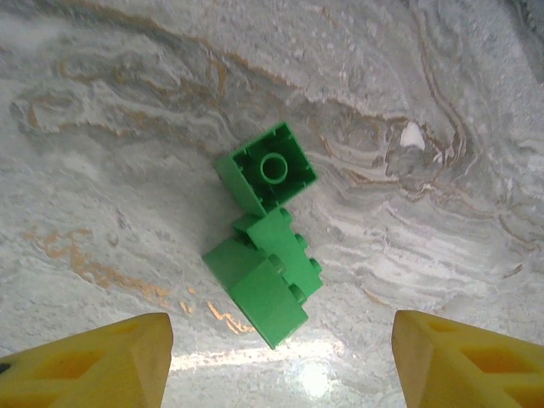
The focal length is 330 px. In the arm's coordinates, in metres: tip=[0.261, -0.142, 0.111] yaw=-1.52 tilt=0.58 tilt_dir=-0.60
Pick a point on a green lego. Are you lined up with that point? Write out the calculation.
Green lego: at (269, 170)
Where the gripper would land: (247, 299)
Error right in the picture ~ 0.019 m
Error up in the picture ~ 0.052 m
Picture right, in the arm's axes = (cos(yaw), sin(yaw)) = (cos(-1.52), sin(-1.52)) = (0.051, -0.999)
Picture up, in the arm's axes = (-sin(yaw), cos(yaw)) = (0.999, 0.051)
Move = error right * picture right + error up * picture up = 0.019 * (0.051, -0.999) + 0.052 * (0.999, 0.051) = (0.053, -0.016) m
New position = tip + move = (0.261, -0.142) + (0.053, -0.016) = (0.314, -0.158) m
Length of the move = sqrt(0.053**2 + (-0.016)**2) = 0.055 m
Lined up (within 0.02 m)? 0.055 >= 0.02, so no
